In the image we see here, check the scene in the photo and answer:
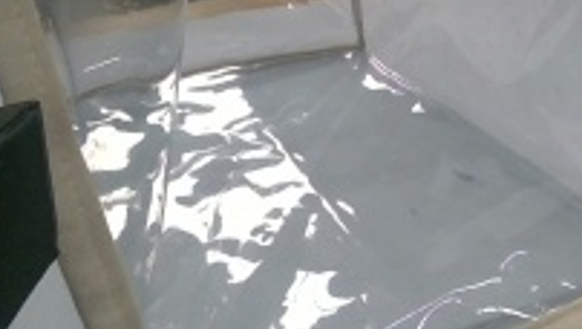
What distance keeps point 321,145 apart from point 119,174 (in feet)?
0.31

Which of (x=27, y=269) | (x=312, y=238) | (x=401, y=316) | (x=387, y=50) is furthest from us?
(x=387, y=50)

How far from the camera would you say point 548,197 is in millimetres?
264

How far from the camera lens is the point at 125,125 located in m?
0.31

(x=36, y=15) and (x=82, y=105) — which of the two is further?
(x=82, y=105)

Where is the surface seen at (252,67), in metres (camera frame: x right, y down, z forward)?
(-0.024, -0.059, 0.377)

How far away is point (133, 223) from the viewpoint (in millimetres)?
247

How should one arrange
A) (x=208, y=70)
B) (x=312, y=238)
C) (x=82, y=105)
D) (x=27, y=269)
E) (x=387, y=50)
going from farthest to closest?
(x=387, y=50) > (x=208, y=70) > (x=82, y=105) > (x=312, y=238) > (x=27, y=269)

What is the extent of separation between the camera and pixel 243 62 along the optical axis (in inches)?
14.90

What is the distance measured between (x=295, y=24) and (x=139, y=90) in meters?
0.15

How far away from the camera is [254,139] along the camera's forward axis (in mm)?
304

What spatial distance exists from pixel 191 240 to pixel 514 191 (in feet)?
0.45

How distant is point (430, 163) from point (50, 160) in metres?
0.22

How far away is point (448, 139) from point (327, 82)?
89 mm

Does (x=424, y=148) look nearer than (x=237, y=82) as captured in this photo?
Yes

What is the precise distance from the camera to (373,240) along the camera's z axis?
24.1 centimetres

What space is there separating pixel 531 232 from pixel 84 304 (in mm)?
190

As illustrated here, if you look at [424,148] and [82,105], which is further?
[82,105]

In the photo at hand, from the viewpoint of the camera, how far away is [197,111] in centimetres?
33.0

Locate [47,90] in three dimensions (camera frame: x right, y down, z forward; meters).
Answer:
(-0.038, -0.011, 0.096)

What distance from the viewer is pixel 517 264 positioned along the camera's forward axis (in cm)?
23.0

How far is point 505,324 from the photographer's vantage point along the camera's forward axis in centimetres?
20.6

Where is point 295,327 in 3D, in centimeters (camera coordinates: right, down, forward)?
(0.1, 5.2, 20.5)
